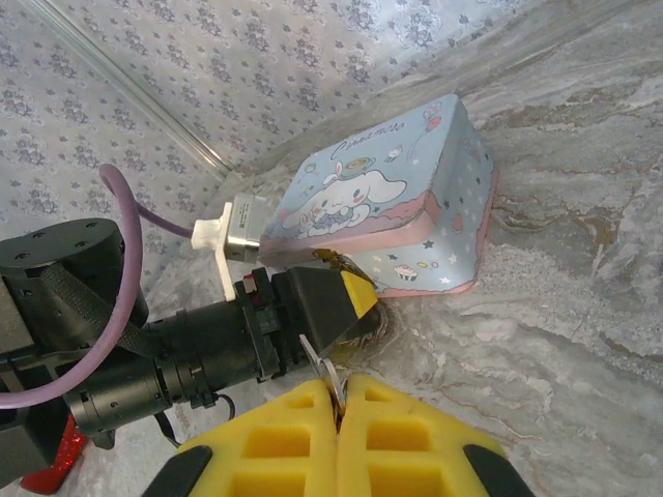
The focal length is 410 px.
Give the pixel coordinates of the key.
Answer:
(323,368)

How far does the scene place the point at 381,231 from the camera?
23.1 cm

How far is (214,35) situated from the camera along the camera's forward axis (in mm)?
658

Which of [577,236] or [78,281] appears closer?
[78,281]

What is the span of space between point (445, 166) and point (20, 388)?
24.2 cm

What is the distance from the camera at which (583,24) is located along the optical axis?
37.1cm

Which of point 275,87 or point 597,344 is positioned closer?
point 597,344

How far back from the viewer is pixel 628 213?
0.229 meters

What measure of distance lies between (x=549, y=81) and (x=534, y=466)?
314 mm

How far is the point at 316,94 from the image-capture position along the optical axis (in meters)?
0.672

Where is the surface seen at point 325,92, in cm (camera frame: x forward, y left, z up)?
(66.1, 1.3, 25.5)

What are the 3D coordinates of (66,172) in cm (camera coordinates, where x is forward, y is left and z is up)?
(70.9, 47.2, 13.4)

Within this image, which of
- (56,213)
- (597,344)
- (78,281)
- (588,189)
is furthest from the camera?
(56,213)

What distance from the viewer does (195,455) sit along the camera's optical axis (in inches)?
2.44

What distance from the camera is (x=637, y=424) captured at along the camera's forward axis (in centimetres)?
16.9

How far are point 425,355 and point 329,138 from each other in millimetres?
434

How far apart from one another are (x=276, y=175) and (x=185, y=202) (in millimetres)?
285

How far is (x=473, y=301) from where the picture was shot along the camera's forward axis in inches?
10.35
